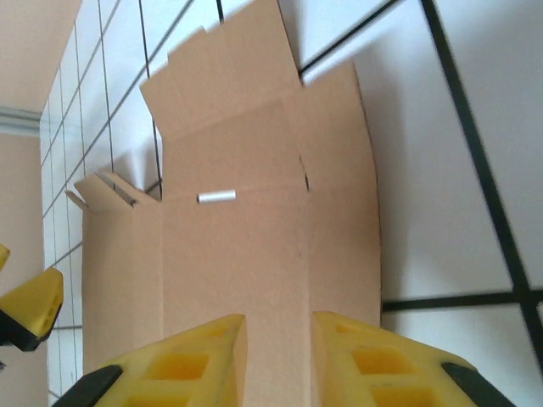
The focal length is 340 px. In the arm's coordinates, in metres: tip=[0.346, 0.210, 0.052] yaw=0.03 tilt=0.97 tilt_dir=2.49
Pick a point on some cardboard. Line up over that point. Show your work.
Cardboard: at (246, 254)
Going straight down, the gripper lands at: (363, 307)
Gap right in the image ≈ -0.068 m
Gap up in the image ≈ 0.017 m
Image right, in the arm's axes = (cos(yaw), sin(yaw)) = (cos(0.03), sin(0.03)) = (1.000, 0.030)
Image up, in the arm's axes = (-sin(yaw), cos(yaw)) = (-0.030, 1.000)
Move = gap right × image right + gap up × image up = -0.068 × (1.000, 0.030) + 0.017 × (-0.030, 1.000) = (-0.069, 0.015) m
New position = tip + move = (0.346, 0.210) + (-0.069, 0.015) = (0.277, 0.225) m
Length of the move = √((-0.069)² + 0.015²) = 0.071 m
Lined up before moving (within 0.02 m)? 0.071 ≥ 0.02, so no
